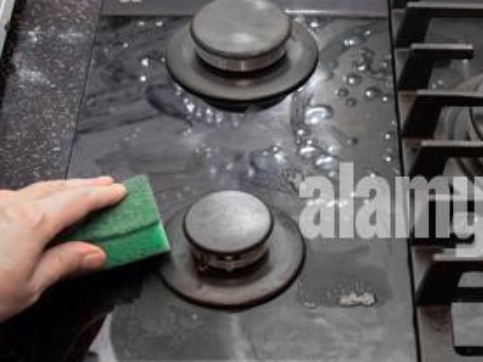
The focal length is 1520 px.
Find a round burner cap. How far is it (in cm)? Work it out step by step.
Pixel: (240, 34)
Edges: (191, 34), (289, 32)
Apparent size = √((289 − 191)² + (34 − 32)²) = 98 px
True size ≈ 6.4 cm
Distance = focal length × true size / apparent size = 1520 × 6.4 / 98 = 99.3 cm
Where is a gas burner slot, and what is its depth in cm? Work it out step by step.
Pixel: (242, 53)
Edges: (167, 53), (317, 51)
Apparent size = √((317 − 167)² + (53 − 51)²) = 150 px
True size ≈ 9.9 cm
Distance = focal length × true size / apparent size = 1520 × 9.9 / 150 = 100.3 cm
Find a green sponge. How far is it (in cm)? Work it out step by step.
Pixel: (125, 228)
Edges: (58, 242), (158, 212)
Apparent size = √((158 − 58)² + (242 − 212)²) = 104 px
True size ≈ 6.1 cm
Distance = focal length × true size / apparent size = 1520 × 6.1 / 104 = 89.2 cm
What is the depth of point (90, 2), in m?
1.071
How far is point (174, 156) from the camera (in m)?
0.968
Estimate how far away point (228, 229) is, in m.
0.895
